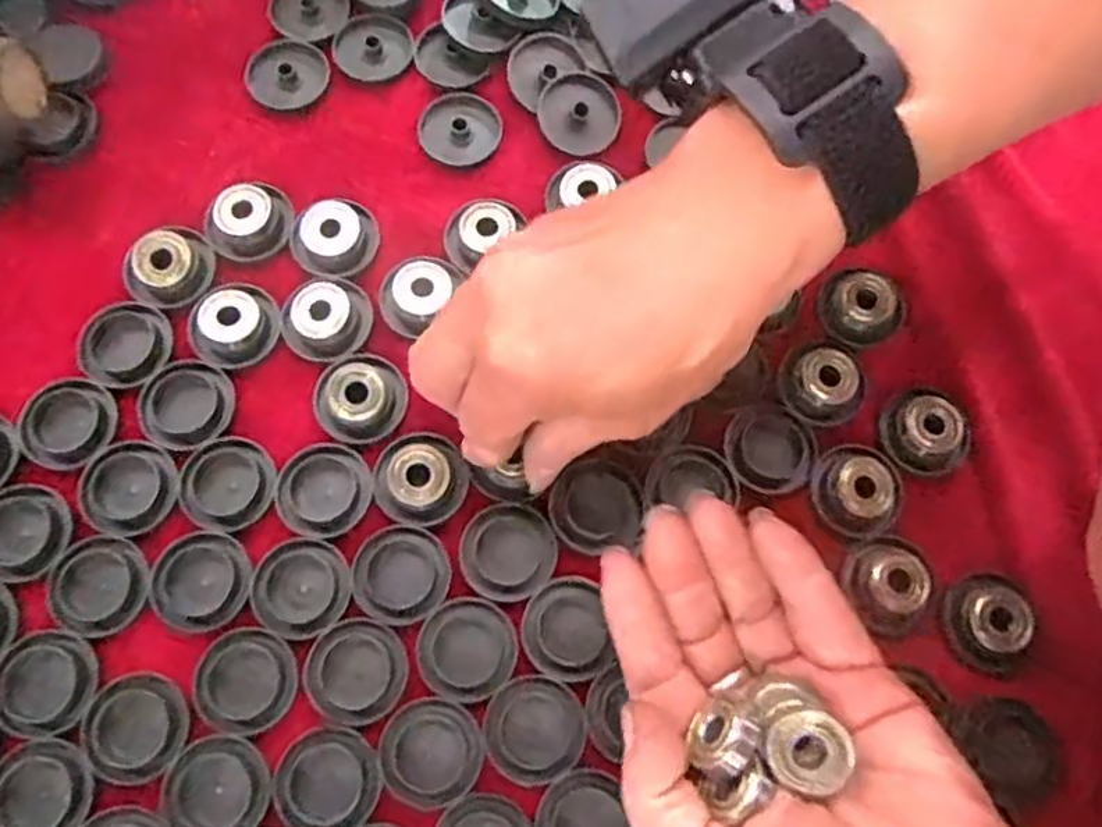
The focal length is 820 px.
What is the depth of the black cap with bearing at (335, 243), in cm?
31.5
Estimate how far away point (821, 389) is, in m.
0.30
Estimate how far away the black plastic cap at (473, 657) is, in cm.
27.4
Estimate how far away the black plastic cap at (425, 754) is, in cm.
26.5
